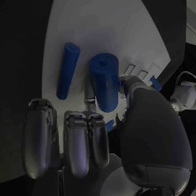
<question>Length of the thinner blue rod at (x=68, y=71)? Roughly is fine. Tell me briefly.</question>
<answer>About 5 cm, I think.</answer>
